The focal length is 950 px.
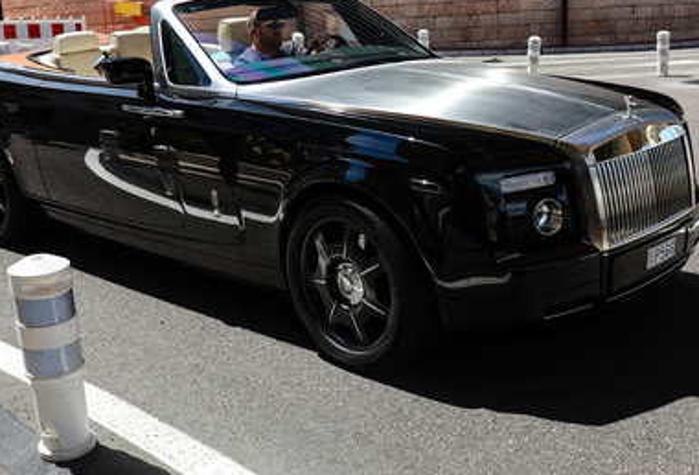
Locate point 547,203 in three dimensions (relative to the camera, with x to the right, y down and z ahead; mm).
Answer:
(768, -132, 3667)

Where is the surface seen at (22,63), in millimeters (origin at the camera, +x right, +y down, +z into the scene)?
(-2063, -1102, 6163)

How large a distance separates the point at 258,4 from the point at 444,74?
3.70 ft

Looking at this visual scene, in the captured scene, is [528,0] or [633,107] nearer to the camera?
[633,107]

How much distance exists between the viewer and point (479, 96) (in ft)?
13.8

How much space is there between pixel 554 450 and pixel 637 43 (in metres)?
22.5

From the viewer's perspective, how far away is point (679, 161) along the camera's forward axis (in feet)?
13.9

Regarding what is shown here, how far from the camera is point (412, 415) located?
12.3 feet

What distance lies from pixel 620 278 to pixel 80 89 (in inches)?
124

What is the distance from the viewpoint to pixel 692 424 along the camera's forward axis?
3499 mm

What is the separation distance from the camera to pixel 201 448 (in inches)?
140

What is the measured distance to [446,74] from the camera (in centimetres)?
467

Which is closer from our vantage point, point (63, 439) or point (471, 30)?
point (63, 439)

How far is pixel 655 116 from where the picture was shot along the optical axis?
4203mm

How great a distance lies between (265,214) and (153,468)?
1.31 m

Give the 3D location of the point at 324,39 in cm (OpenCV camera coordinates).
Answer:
(-13, -105, 508)

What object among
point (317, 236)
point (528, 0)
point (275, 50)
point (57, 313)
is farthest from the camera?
point (528, 0)

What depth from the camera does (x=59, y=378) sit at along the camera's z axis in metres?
3.48

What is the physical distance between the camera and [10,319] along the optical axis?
506 centimetres

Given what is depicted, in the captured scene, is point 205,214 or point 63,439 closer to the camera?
point 63,439

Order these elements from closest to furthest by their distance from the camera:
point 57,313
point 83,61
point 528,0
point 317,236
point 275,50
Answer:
point 57,313 < point 317,236 < point 275,50 < point 83,61 < point 528,0

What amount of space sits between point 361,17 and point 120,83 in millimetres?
1460

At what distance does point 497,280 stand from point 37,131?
3204mm
